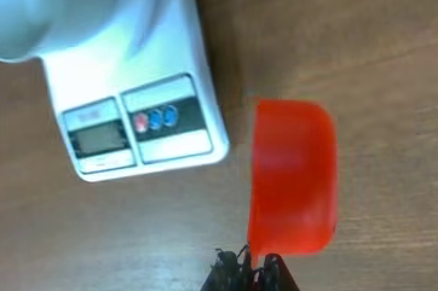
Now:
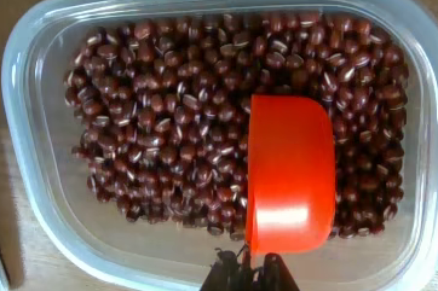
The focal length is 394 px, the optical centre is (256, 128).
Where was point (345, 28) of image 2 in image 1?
out of view
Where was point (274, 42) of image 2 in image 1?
out of view
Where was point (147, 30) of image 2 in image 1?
out of view
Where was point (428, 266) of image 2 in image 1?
out of view
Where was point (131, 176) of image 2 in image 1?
out of view
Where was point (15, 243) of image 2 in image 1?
[235, 81]
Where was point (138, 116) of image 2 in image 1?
out of view
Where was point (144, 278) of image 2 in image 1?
out of view
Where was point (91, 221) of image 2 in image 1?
out of view
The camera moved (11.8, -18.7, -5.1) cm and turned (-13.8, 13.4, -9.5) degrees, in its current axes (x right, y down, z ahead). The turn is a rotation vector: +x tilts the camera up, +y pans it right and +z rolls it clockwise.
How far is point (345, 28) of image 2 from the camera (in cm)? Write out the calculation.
Same point in image 1: out of view, so can't triangulate
Depth by eye: about 13.5 cm
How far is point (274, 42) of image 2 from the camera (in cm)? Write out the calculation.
Same point in image 1: out of view, so can't triangulate
Depth by eye: about 14.3 cm
